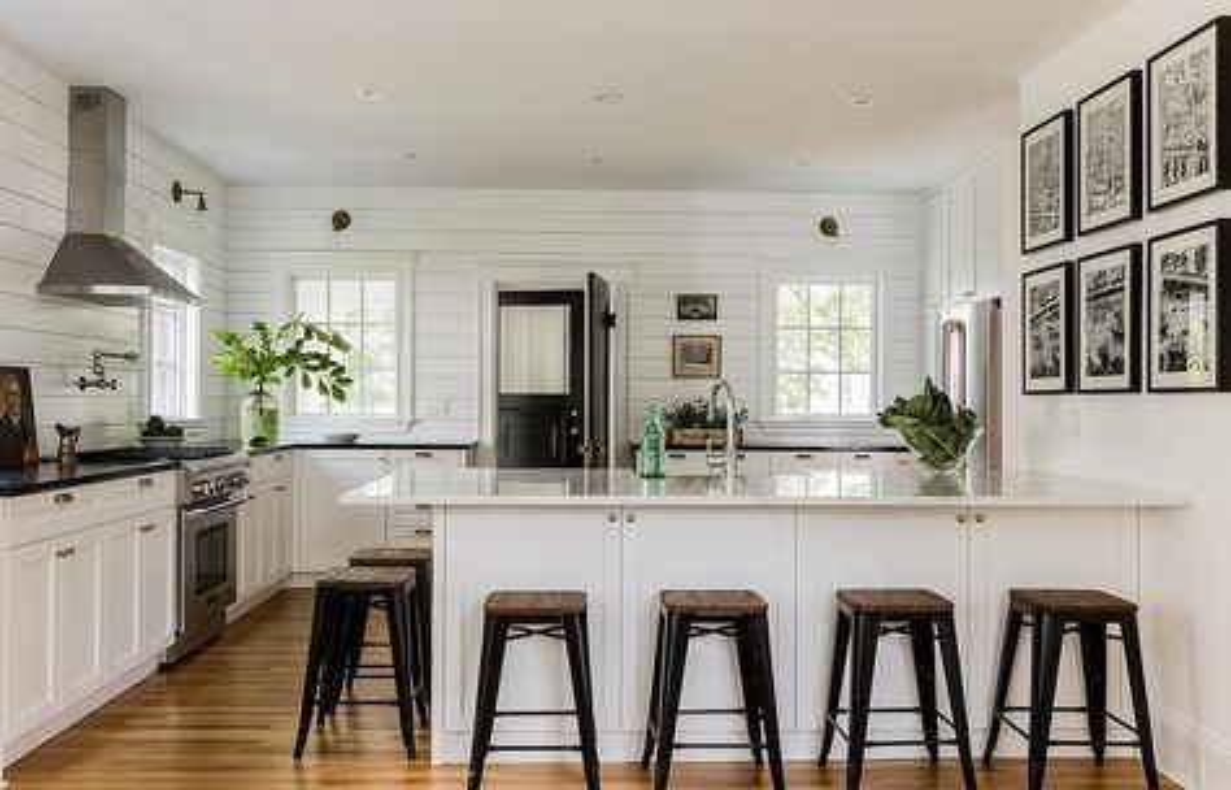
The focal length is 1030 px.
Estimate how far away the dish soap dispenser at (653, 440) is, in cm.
391.8
